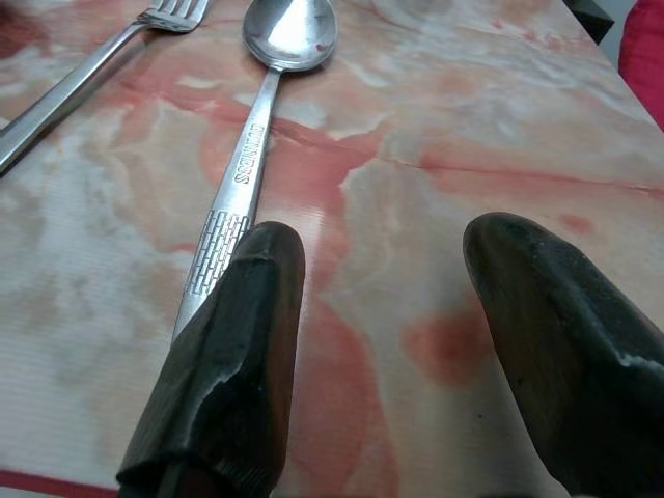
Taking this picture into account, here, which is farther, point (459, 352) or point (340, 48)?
point (340, 48)

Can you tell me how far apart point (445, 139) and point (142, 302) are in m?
0.13

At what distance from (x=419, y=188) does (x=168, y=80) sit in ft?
0.35

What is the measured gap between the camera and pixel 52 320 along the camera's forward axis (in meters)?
0.09

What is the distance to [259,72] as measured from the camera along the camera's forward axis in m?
0.18

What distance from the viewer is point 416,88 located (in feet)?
0.64

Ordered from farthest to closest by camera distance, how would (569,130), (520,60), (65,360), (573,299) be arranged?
(520,60) > (569,130) > (65,360) > (573,299)

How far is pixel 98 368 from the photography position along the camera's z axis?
0.09m

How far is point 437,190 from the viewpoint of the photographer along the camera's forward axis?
0.484ft

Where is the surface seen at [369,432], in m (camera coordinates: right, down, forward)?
(0.008, 0.041, 0.091)

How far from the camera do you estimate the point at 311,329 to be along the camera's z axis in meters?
0.10

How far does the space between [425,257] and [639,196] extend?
0.11 m

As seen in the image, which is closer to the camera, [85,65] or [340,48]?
[85,65]

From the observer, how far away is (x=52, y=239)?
0.11 metres

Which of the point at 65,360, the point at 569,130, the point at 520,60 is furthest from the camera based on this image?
the point at 520,60

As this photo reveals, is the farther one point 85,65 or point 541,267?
point 85,65

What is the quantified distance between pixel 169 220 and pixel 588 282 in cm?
10.1

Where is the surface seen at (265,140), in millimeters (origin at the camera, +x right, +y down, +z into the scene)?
(-23, -35, 142)

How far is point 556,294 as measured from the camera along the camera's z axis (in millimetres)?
65

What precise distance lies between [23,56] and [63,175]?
0.07m

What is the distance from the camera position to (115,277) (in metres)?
0.10

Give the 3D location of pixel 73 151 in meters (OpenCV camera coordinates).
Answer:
(-0.080, -0.028, 0.128)

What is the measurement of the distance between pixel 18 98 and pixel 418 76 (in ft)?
0.55
